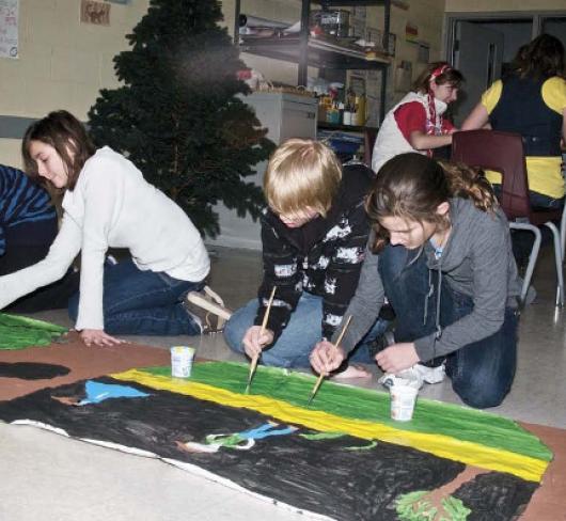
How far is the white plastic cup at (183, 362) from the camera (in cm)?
238.9
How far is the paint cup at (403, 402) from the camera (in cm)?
212.1
